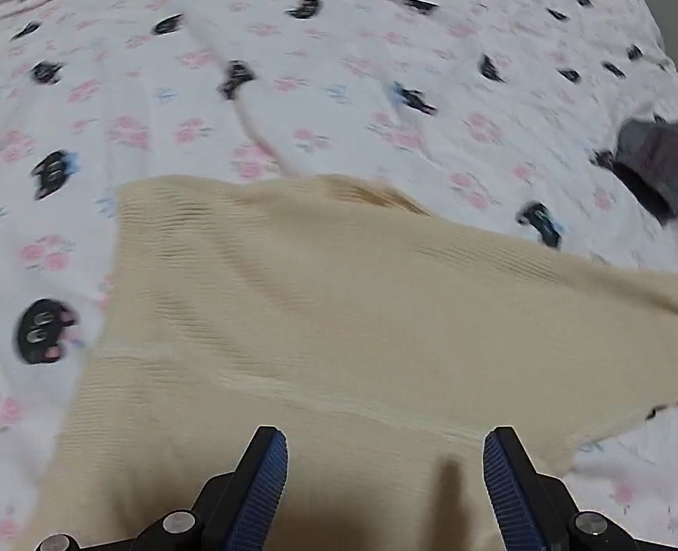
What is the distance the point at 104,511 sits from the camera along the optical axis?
0.359ft

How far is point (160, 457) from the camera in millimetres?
125

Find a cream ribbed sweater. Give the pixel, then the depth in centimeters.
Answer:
(322, 301), 17.8 centimeters

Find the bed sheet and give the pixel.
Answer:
(236, 57)

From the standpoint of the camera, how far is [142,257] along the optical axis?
0.169 m

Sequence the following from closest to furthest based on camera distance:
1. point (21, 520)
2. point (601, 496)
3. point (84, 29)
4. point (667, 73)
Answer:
point (21, 520)
point (601, 496)
point (84, 29)
point (667, 73)

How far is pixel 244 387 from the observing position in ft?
0.485

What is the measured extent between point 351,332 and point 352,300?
15 mm

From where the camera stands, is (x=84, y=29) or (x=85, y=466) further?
(x=84, y=29)

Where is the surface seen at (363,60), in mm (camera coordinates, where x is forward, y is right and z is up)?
(296, 14, 158)

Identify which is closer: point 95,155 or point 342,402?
point 342,402

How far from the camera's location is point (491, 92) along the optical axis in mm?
304

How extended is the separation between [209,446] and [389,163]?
17.5cm

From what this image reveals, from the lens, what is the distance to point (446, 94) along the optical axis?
28.7cm

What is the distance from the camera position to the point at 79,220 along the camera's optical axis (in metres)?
0.196

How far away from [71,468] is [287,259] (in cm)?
12.0

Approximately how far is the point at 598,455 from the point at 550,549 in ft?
0.368

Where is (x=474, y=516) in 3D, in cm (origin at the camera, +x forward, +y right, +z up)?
(13.0, 4.5, -8.2)

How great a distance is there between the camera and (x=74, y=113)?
0.780 ft
